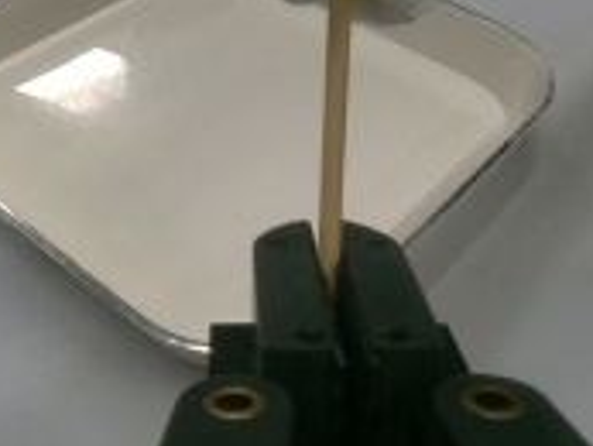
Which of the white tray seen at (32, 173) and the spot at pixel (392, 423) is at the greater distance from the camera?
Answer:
the white tray seen at (32, 173)
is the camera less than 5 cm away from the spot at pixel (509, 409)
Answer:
no
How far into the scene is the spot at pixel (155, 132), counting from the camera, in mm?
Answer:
213 mm
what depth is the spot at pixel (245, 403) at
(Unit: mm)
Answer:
72 mm
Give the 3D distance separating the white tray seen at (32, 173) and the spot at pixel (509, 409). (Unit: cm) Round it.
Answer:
16 cm
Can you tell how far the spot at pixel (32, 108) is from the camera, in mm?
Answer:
215 mm
